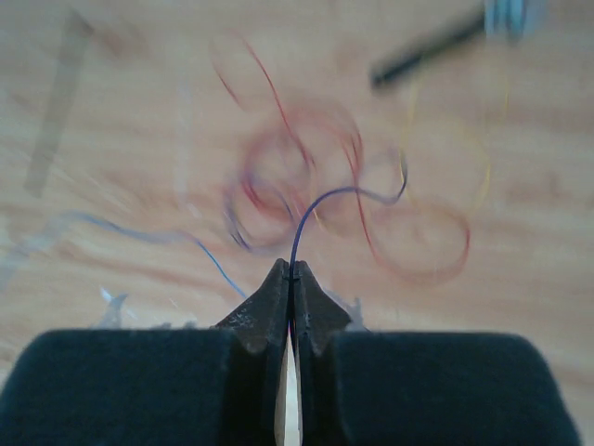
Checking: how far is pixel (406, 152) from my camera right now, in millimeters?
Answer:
389 mm
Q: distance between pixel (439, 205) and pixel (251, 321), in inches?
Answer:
13.4 in
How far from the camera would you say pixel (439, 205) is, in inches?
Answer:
15.0 in
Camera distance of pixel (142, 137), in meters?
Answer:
0.453 m
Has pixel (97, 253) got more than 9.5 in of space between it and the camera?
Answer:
yes
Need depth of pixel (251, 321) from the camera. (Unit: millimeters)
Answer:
84 mm
